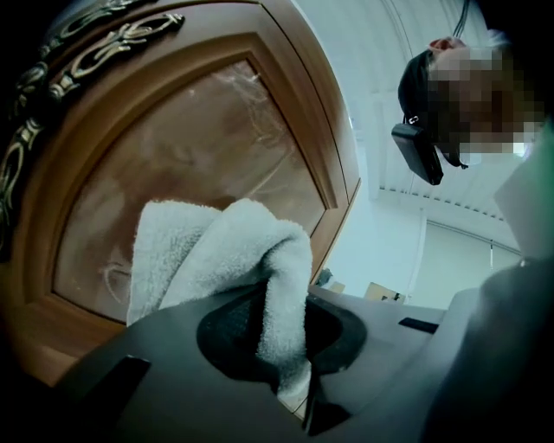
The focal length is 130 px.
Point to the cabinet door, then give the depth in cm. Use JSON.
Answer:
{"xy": [216, 121], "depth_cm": 5.2}

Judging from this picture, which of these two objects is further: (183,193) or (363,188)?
(363,188)

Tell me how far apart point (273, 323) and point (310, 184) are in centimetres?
11.1

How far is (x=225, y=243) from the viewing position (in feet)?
0.243

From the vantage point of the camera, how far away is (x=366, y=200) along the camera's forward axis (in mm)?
2264

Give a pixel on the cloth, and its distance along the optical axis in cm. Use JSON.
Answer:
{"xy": [220, 251], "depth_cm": 7.3}

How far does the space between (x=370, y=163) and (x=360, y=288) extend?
1.928 meters

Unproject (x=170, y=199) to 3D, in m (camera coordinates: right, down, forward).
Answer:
(-0.057, -0.011, 0.059)

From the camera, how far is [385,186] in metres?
2.087

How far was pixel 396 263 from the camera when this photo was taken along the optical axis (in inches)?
58.60

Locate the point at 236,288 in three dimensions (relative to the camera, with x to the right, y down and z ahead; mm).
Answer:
(-28, 49, 84)

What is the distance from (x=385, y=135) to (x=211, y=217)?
2.284 metres

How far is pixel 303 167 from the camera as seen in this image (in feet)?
0.337

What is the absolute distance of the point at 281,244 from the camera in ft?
0.285

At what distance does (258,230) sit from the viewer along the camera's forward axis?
0.265 ft

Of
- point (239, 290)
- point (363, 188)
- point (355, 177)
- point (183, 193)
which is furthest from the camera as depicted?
point (363, 188)

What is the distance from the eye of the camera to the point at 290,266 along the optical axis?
0.268 ft

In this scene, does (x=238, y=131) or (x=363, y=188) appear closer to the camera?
(x=238, y=131)

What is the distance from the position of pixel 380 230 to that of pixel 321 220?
2.411 meters
